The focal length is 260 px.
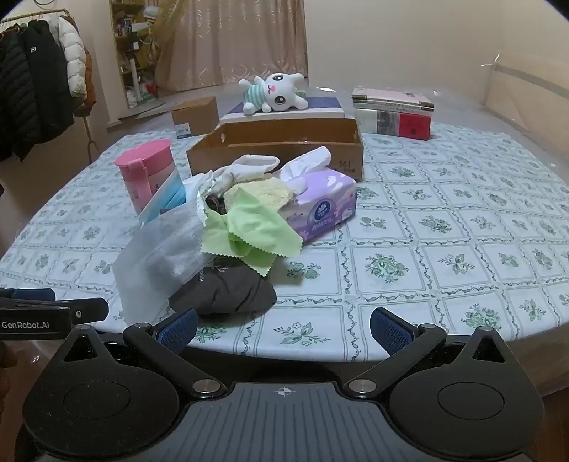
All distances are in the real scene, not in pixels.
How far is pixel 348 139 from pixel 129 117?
1664 millimetres

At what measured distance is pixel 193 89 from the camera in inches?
79.99

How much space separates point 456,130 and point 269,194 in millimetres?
815

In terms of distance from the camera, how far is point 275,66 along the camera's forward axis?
1880mm

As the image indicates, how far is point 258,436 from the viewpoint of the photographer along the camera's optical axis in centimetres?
4.1

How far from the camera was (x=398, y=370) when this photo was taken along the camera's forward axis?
61 millimetres

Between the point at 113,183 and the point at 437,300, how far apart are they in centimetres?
72.1

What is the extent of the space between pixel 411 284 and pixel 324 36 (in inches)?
59.26

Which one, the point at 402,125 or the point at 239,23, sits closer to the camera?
the point at 402,125

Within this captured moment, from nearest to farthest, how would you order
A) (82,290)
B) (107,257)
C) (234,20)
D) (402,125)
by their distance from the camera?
(82,290)
(107,257)
(402,125)
(234,20)

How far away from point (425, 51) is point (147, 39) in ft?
6.416

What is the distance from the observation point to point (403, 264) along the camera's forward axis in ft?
0.986

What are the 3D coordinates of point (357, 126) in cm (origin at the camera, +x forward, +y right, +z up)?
(51.5, 15.9, 25.7)

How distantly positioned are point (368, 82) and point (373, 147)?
1077 mm

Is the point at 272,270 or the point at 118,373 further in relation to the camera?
the point at 272,270

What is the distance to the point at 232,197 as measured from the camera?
340 mm

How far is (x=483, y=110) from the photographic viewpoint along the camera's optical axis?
1.108 meters

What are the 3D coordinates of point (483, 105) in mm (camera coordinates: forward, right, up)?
(1222, 1346, 950)

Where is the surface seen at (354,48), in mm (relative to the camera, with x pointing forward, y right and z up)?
(1170, 405, 1132)

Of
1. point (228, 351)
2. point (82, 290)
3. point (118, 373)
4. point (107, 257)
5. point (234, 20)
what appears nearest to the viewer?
point (118, 373)

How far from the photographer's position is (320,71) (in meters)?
1.297

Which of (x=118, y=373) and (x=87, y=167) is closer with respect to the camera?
(x=118, y=373)

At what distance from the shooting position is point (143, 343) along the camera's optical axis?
0.238 ft
